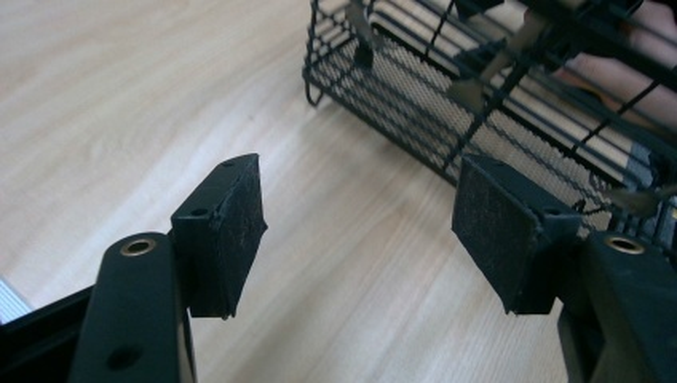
Input: distance camera the spot at (296, 37)
Measure in cm.
Output: Around 27.7 cm
Input: Which has the larger depth value, the spot at (190, 122) or the spot at (315, 323)?
Output: The spot at (190, 122)
Input: Which of these two is further from the camera: the basket seen at (479, 96), the spot at (369, 67)?
Output: The spot at (369, 67)
Input: From the camera, how far is the spot at (160, 82) in cm?
Output: Around 23.0 cm
Input: The spot at (80, 181) is less than 50 cm from camera, true?
Output: Yes
Input: If I drew a straight line from the spot at (414, 176) to the basket seen at (479, 96), how long would it be in cm?
Output: Around 6.3 cm
